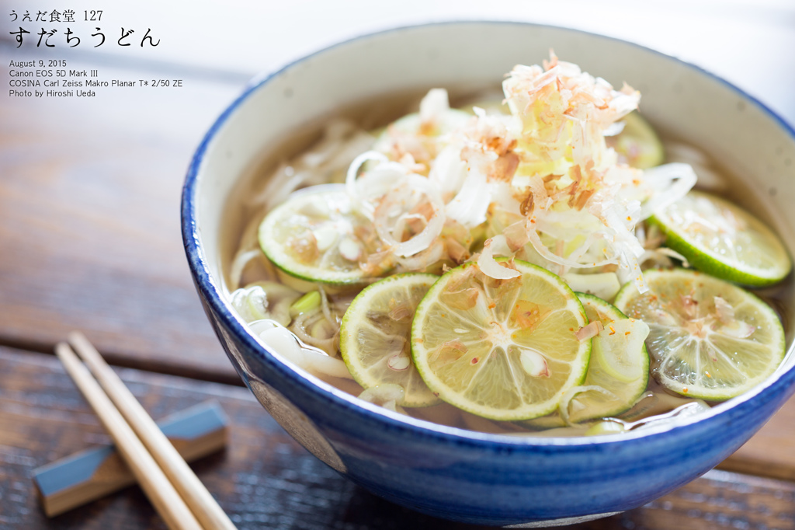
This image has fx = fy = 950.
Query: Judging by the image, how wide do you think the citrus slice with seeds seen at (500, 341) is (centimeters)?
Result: 3.9 cm
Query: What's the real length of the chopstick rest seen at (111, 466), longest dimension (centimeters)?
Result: 5.0 cm
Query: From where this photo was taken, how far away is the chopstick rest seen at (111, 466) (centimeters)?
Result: 23.4 cm
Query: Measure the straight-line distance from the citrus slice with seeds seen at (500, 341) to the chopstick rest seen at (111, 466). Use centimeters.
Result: 10.3 cm
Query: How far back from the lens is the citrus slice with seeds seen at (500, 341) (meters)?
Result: 0.205 m
